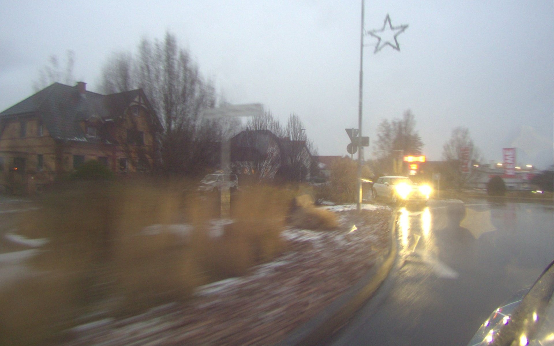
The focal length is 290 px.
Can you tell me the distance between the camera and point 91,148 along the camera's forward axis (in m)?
9.72

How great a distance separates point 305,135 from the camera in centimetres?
2625

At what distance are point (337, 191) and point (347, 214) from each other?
517cm

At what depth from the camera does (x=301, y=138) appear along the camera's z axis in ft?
84.8

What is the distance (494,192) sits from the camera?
75.8 feet

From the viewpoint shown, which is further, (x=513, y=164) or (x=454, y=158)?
(x=513, y=164)

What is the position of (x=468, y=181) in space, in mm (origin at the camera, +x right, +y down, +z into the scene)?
(17167, 961, 25147)

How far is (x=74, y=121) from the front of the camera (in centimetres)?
1061

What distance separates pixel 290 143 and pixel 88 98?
18012mm

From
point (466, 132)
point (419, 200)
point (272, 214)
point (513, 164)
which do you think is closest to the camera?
point (272, 214)

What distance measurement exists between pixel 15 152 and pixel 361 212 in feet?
37.3

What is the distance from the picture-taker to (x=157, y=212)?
4343mm

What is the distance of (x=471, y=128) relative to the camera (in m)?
25.6

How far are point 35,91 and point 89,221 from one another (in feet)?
26.6

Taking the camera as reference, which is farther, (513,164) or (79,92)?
(513,164)

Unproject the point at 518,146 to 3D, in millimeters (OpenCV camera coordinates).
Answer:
(35740, -3299, 41808)

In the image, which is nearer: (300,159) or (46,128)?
(46,128)

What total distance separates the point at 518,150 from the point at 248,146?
42.0 m

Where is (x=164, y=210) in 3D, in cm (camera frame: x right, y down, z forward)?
(-155, 57, 409)

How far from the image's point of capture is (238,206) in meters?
4.72

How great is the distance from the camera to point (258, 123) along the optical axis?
73.2ft

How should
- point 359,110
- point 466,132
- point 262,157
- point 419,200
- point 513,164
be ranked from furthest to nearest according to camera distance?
point 513,164 > point 466,132 > point 262,157 > point 419,200 > point 359,110

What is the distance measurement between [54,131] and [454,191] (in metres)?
29.0
